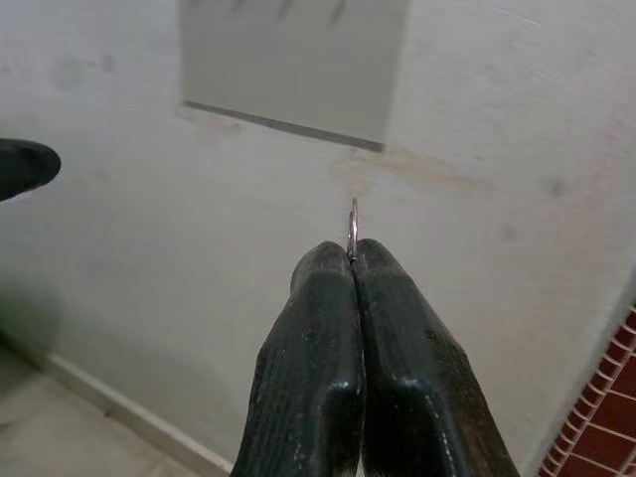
Tell me how far into the scene the spot at pixel (409, 342) sits, measured from the camera. Reply in plain English.
6.1 cm or so.

What depth does the camera see the spot at pixel (522, 133) at? Reply in plain English.
35.3 cm.

Out of the spot at pixel (175, 443) and the spot at pixel (318, 45), which one is the farther away? Reply in plain English.
The spot at pixel (175, 443) is the farther one.

Give the depth of the spot at pixel (370, 64) relative to the camera. Reply in plain English.
Approximately 39.4 cm.

